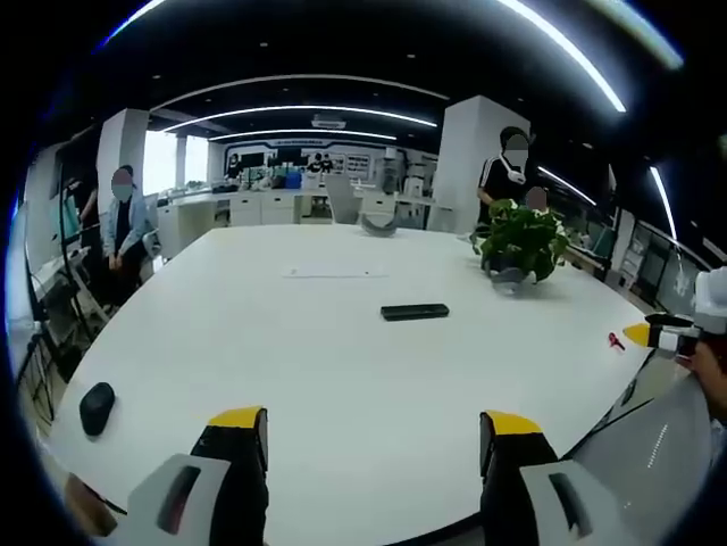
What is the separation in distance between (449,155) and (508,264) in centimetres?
304.9

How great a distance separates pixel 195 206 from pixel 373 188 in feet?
7.865

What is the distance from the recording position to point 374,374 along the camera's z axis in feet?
1.109

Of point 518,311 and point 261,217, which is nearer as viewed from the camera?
point 518,311

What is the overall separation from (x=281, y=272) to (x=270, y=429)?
17.64 inches

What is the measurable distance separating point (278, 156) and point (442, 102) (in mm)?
3539

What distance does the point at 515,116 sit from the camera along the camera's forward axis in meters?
2.173

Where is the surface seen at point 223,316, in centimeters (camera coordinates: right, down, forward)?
(-30.0, 4.8, 40.0)

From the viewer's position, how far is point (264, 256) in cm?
69.2

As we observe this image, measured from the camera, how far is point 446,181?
3.131 m

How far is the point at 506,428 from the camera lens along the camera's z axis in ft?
0.259

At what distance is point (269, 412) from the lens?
0.252 meters

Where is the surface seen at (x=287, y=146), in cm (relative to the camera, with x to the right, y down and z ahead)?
(-195.2, -322.2, 433.2)

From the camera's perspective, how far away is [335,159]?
4.609 m

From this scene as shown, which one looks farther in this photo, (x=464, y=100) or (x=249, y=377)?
(x=464, y=100)

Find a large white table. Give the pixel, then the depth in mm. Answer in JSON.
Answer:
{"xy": [342, 375], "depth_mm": 329}

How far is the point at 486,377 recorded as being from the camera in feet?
1.146

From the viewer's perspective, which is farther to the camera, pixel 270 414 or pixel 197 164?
pixel 197 164
